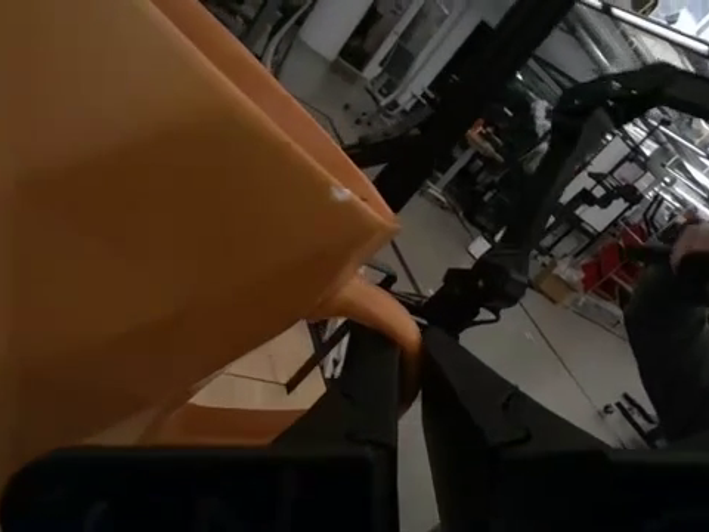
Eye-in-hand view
Quick one: depth of the handle near [384, 319]?
0.098 metres
Quick one: depth of the spot at pixel [594, 213]?
3.826 metres
Quick one: depth of the spot at pixel [62, 90]?
0.066 metres
